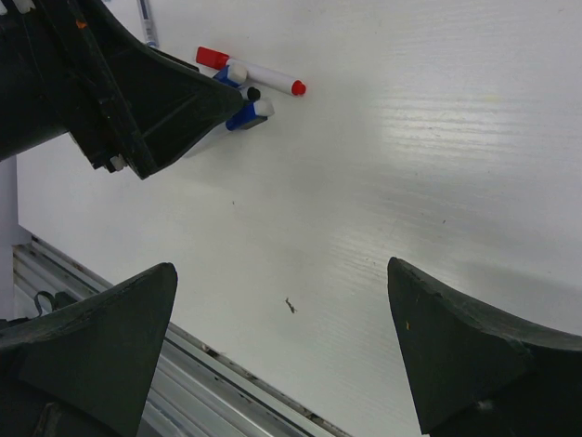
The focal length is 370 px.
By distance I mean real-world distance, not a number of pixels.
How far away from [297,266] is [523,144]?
154 millimetres

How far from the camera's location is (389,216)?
216 millimetres

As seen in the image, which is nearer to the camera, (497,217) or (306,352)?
(497,217)

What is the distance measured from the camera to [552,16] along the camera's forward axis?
162 millimetres

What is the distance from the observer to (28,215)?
1.879 feet

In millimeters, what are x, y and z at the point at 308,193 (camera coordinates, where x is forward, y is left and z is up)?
(250, -12, 17)

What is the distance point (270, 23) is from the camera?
25.7cm

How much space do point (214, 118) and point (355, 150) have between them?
0.299ft

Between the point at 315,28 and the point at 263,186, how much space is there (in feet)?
0.366

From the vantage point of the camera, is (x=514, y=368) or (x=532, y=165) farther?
(x=532, y=165)

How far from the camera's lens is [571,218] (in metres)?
0.164

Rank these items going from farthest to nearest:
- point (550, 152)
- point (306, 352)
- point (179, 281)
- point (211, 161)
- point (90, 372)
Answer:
point (179, 281), point (211, 161), point (306, 352), point (550, 152), point (90, 372)

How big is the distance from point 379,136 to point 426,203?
4.8cm

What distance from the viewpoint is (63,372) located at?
0.077 meters

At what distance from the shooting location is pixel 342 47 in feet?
0.741

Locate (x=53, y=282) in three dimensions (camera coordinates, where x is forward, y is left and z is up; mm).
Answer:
(533, 349, -93)

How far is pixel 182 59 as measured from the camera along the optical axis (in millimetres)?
318

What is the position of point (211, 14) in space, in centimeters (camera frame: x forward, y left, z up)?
(29.2, 6.4, 16.3)

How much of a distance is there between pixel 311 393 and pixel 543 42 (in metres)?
0.249

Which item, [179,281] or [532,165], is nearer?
[532,165]

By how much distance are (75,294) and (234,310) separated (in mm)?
307

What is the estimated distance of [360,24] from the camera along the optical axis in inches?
8.54

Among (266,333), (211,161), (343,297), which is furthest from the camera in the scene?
(211,161)
